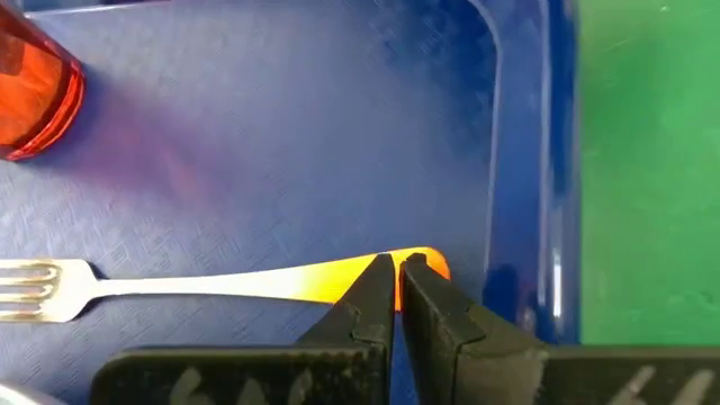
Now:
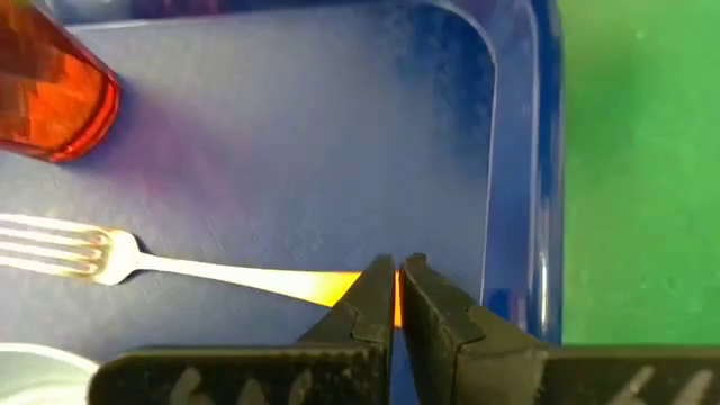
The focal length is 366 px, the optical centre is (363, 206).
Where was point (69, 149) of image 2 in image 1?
[27, 145]
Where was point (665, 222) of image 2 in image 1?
[697, 224]
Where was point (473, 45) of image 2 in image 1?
[474, 23]
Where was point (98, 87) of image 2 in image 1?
[59, 77]
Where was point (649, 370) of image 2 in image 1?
on the gripper
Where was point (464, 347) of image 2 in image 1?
on the gripper
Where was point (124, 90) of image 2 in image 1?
[88, 80]
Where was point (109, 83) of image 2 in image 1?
[72, 73]
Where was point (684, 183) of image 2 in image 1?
out of view
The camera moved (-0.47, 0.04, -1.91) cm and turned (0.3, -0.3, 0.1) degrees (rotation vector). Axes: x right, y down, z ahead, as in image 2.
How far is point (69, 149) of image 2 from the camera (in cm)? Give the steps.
Match in image 1: (27, 145)
Lens distortion: small
Corrected for the turn = (27, 145) rotated by (-0.3, 0.3, -0.1) degrees = (31, 148)
Parallax in x = 31 − 69 = -38 px
Pixels from centre = 31 − 363 = -332 px
Depth = (focal length × move right − pixels from centre × move ahead) / parallax = (366 × (-0.47) − (-332) × (-1.91)) / (-38) = (-172.02 − 634.12) / (-38) = -806.14 / (-38) = 21.2 cm
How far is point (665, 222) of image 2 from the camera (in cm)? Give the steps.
Match in image 1: (697, 224)
Lens distortion: small
Corrected for the turn = (697, 224) rotated by (-0.3, 0.3, -0.1) degrees = (701, 225)
Parallax in x = 701 − 665 = 36 px
Pixels from centre = 701 − 363 = 338 px
Depth = (focal length × move right − pixels from centre × move ahead) / parallax = (366 × (-0.47) − 338 × (-1.91)) / 36 = (-172.02 − (-645.58)) / 36 = 473.56 / 36 = 13.2 cm
